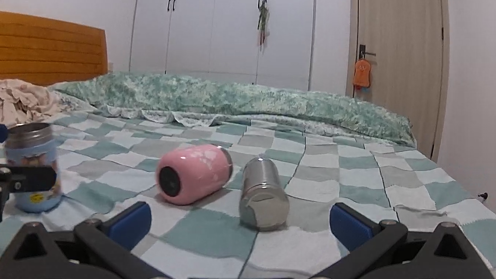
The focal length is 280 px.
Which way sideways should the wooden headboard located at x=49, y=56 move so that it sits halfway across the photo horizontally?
right
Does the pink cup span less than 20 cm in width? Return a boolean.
true
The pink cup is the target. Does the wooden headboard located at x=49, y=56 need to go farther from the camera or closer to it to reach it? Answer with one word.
closer
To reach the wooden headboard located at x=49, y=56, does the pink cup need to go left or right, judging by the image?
left
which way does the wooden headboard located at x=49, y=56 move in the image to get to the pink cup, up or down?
down
